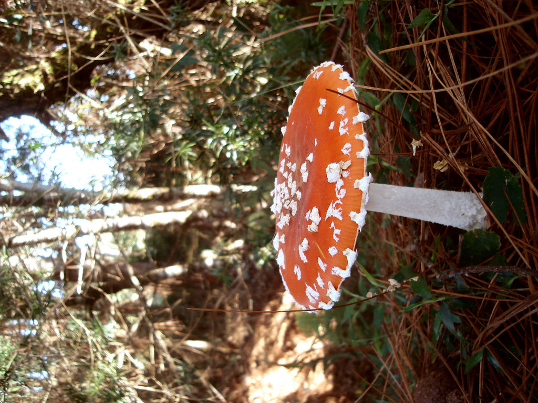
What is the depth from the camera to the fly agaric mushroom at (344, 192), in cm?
29.0
